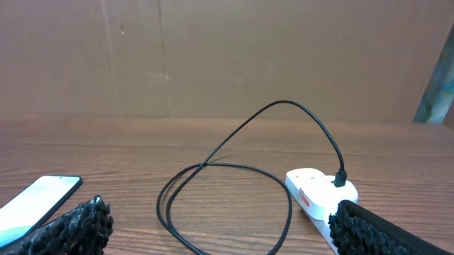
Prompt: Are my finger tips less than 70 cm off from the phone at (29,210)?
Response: Yes.

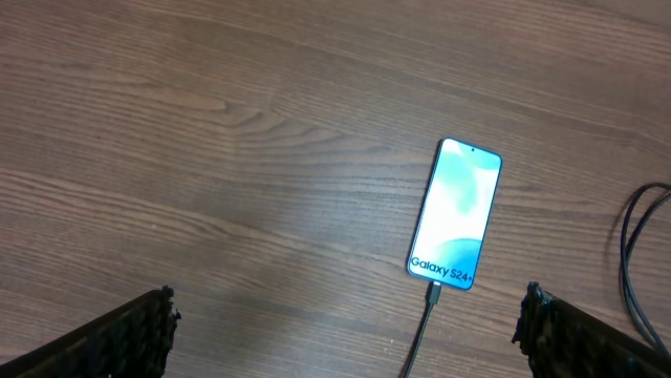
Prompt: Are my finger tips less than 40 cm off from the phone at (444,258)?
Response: Yes.

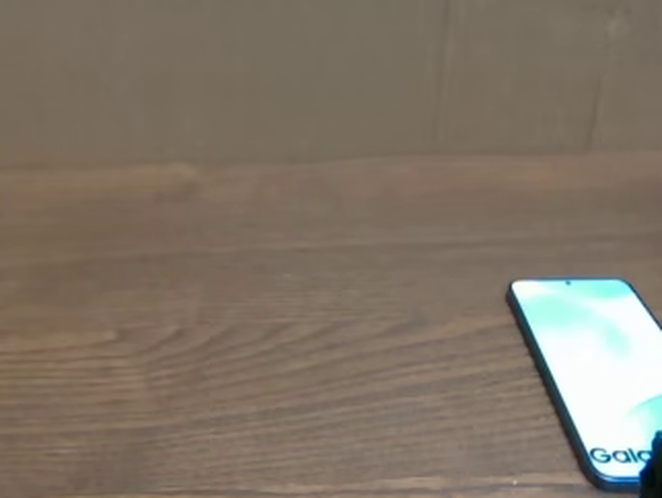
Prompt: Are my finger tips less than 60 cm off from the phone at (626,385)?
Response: Yes.

